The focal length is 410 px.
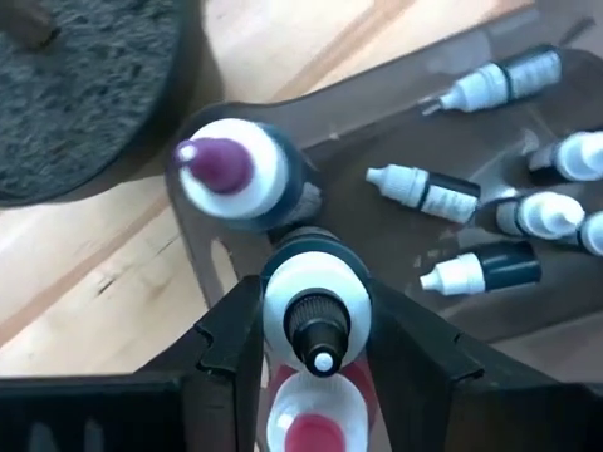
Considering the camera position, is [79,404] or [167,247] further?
[167,247]

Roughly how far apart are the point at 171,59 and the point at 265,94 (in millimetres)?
99

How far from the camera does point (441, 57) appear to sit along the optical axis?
0.200 meters

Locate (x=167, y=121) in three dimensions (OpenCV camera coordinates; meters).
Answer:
(-0.041, -0.032, 0.123)

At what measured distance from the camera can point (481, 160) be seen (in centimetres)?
19.8

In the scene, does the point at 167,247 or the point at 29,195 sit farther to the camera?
the point at 167,247

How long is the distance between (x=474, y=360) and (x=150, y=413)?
0.164 feet

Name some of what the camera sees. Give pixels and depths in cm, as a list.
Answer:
- gripped bottle (315,301): 9.2 cm
- bin (586,269): 19.3 cm

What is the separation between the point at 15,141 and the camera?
0.430ft

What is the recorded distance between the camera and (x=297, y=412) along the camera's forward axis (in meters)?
0.103

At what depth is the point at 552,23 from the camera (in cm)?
19.4

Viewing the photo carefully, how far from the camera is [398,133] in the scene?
202 mm

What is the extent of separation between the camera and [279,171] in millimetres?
109

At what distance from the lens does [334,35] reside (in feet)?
0.673

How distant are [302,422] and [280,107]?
15.4 cm

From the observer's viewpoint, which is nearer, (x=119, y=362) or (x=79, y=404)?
(x=79, y=404)

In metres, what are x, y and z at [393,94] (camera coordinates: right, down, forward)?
(0.045, -0.065, 0.202)

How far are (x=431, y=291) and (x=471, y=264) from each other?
2.5cm
